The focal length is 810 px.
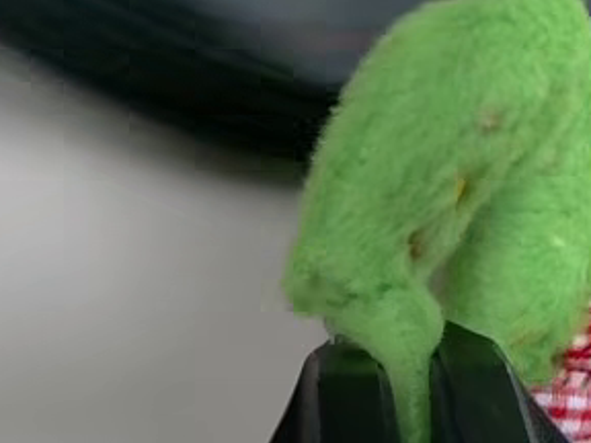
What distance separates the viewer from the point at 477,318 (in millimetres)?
94

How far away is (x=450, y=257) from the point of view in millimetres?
94

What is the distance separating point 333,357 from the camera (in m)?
0.081

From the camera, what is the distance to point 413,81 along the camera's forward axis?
81 mm

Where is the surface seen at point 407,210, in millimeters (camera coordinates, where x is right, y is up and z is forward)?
(11, 1, 81)

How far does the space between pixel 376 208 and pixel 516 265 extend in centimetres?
2.5

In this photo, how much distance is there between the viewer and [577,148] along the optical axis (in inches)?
3.83

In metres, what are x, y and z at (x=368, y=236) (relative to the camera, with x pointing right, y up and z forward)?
(0.007, -0.002, 0.081)

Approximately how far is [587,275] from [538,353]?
1.4 centimetres

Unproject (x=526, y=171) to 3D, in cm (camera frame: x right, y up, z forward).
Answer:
(2.6, 0.6, 9.3)

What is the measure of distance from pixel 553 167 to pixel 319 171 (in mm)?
30

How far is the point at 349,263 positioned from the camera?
0.266 ft

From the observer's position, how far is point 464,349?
0.263 feet

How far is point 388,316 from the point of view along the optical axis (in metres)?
0.081

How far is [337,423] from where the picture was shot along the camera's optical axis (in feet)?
0.233
